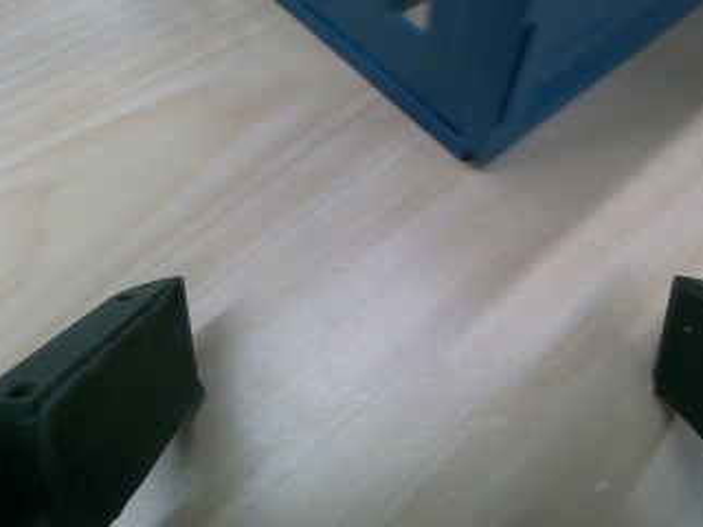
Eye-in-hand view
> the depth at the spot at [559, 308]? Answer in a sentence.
The camera sees the spot at [559, 308] at a depth of 10.1 cm.
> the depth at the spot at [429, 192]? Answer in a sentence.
The camera sees the spot at [429, 192] at a depth of 11.6 cm.
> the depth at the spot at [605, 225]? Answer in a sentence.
The camera sees the spot at [605, 225] at a depth of 11.0 cm.
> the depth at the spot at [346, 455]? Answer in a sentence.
The camera sees the spot at [346, 455] at a depth of 9.1 cm.
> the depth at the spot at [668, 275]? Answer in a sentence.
The camera sees the spot at [668, 275] at a depth of 10.3 cm.
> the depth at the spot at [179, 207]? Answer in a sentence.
The camera sees the spot at [179, 207] at a depth of 11.8 cm.
